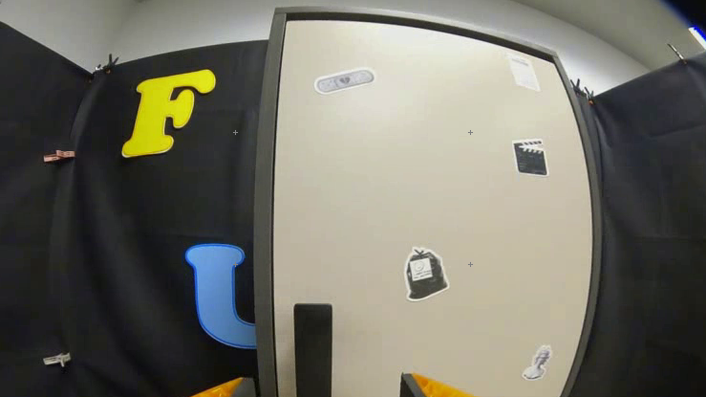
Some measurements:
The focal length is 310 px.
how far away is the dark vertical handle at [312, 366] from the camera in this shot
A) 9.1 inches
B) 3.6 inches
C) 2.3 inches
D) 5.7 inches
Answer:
A) 9.1 inches
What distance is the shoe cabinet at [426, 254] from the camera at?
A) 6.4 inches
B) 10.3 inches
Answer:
B) 10.3 inches
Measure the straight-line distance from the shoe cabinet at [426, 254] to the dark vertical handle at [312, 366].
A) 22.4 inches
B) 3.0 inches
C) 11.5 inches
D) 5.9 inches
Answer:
D) 5.9 inches
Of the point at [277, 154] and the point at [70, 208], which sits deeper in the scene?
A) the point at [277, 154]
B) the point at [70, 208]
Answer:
B) the point at [70, 208]
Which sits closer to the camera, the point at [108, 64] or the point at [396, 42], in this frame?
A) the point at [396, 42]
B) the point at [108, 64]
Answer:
A) the point at [396, 42]
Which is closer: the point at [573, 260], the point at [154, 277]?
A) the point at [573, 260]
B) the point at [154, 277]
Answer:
A) the point at [573, 260]
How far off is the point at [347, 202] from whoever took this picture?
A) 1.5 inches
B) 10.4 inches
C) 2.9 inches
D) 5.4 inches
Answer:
B) 10.4 inches
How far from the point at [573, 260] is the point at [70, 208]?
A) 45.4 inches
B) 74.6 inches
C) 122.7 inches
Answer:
A) 45.4 inches
